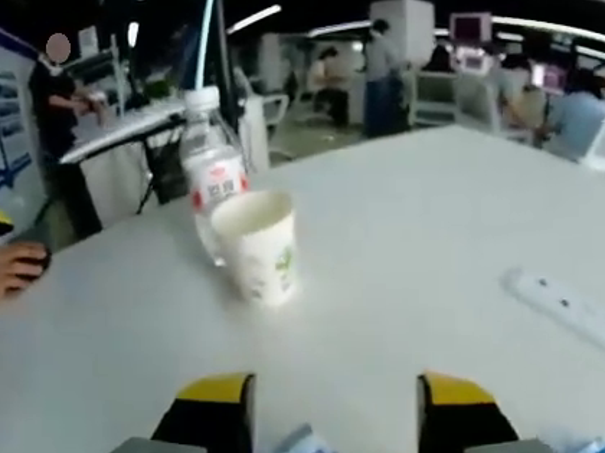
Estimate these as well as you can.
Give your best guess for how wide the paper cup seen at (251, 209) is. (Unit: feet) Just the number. 0.2
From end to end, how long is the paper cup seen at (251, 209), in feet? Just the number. 0.3
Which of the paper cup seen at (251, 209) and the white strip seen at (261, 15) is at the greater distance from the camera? white strip
